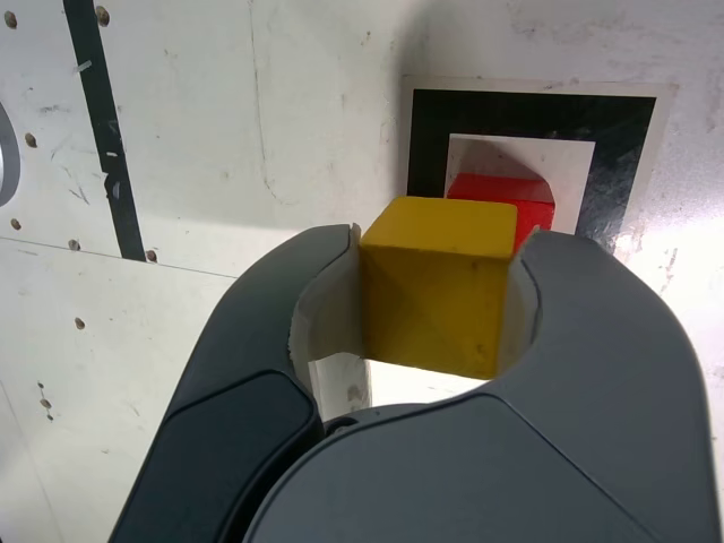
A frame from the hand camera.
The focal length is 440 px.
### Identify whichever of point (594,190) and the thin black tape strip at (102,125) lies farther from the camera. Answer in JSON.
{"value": "thin black tape strip at (102,125)"}

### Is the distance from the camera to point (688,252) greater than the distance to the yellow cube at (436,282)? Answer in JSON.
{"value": true}

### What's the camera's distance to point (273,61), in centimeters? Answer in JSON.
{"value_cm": 21.4}

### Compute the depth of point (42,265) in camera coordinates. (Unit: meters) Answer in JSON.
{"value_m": 0.321}

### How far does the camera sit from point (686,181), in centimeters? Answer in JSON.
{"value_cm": 18.2}

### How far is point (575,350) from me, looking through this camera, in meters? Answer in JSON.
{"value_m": 0.069}

